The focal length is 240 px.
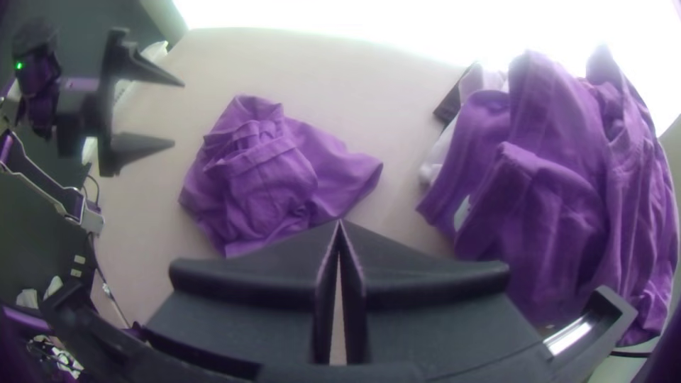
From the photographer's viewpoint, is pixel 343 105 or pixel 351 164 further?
pixel 343 105

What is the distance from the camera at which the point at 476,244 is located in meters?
0.118

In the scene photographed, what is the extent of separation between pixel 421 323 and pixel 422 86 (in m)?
0.388

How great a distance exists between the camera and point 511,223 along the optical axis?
0.103 meters

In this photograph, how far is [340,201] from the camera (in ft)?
0.927

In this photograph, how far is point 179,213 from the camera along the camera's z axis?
34.8cm

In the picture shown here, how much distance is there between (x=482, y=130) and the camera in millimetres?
170

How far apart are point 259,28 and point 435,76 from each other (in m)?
0.463

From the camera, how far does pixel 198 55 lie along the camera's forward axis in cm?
56.7

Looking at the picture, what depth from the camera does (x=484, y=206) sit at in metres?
0.113

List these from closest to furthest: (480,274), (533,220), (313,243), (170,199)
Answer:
1. (480,274)
2. (313,243)
3. (533,220)
4. (170,199)

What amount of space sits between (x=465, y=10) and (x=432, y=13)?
0.075 meters

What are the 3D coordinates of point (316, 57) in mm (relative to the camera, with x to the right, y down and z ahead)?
(-50, -208, 447)

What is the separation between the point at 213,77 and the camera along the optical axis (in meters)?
0.492

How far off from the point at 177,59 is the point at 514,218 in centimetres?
86.6

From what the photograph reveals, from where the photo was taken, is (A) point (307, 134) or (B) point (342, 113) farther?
(B) point (342, 113)

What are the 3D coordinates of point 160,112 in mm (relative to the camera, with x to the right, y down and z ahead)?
(-461, -128, 488)

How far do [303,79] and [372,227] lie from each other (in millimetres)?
287

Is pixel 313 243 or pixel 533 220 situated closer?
pixel 313 243

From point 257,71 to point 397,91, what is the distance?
288 millimetres

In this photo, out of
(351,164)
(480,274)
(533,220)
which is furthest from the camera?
(351,164)

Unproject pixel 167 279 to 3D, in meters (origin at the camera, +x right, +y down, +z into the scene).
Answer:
(-0.292, 0.196, 0.298)

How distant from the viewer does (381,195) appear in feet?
1.004
